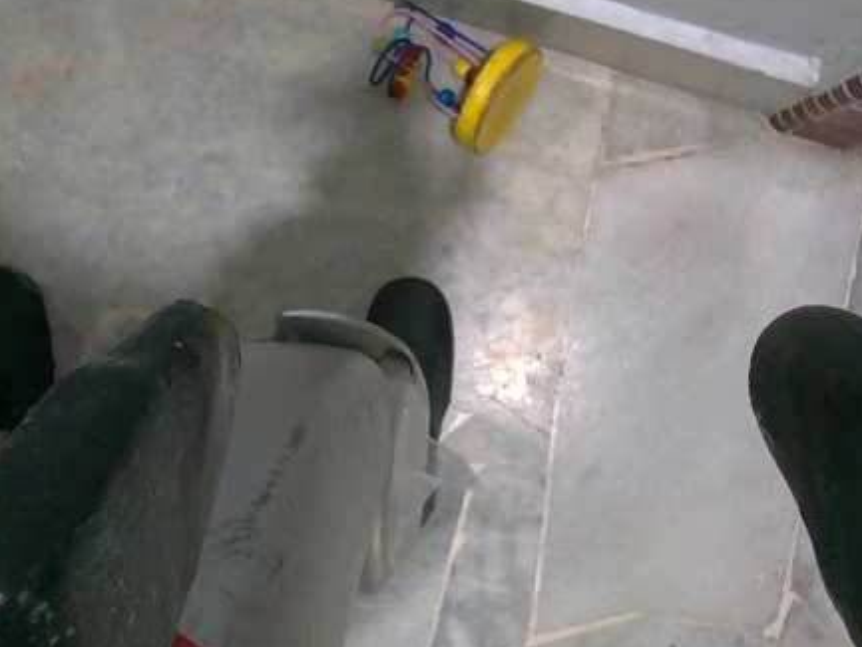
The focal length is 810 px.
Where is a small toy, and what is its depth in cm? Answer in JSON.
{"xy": [494, 86], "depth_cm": 53.7}
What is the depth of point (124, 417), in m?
0.07
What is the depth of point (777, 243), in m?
0.62
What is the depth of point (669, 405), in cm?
62.6
